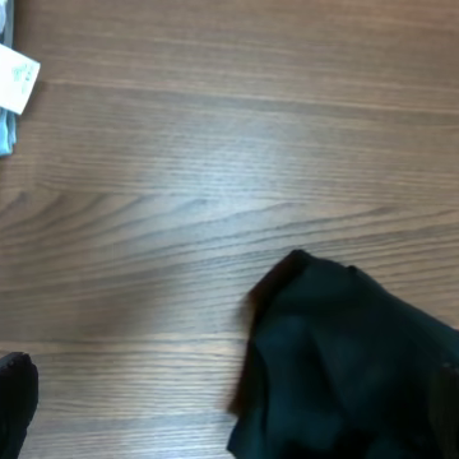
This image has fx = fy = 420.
[request] from the fingertips, is the fabric @ 347,351 under 40 centimetres away
[reply] Yes.
